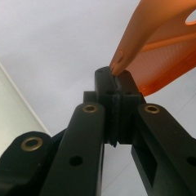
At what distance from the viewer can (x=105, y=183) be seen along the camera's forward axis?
0.271m

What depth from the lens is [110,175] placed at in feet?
0.905

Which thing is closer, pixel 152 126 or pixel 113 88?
pixel 152 126

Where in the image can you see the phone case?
[188,45]

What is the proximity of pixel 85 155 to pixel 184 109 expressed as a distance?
1.150 feet

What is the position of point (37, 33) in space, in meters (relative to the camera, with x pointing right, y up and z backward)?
(-0.109, 0.118, -0.323)

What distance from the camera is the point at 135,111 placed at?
0.084m

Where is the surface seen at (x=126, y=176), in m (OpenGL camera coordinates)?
(0.046, -0.126, -0.283)

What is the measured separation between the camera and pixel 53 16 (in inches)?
13.51

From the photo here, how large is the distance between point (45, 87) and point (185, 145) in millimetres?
264

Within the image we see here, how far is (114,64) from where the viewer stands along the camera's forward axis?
0.367 feet

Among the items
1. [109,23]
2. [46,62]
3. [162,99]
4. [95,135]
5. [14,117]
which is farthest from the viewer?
[109,23]

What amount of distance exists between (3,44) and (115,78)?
0.868 ft

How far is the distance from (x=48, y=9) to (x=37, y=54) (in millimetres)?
105

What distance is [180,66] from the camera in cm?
16.6

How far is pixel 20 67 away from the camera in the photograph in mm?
292

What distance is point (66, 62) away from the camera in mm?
319

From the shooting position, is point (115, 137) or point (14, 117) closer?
point (115, 137)
